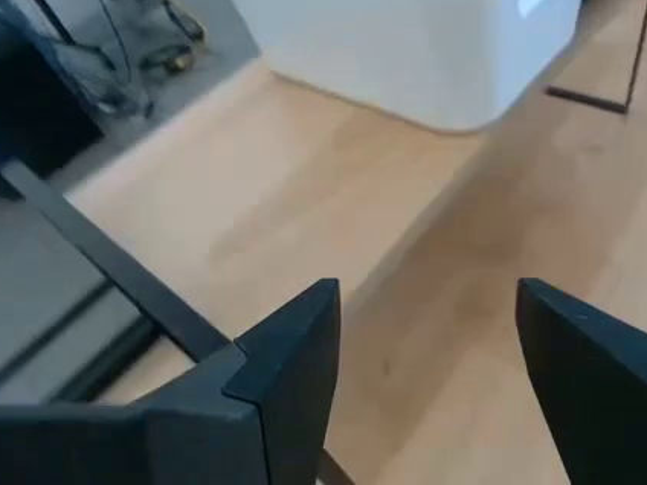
hand-cam up/down offset from the tool axis to the white basket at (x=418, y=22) - up by 6.1 cm
the white basket approach depth from the gripper tips - 14.6 cm
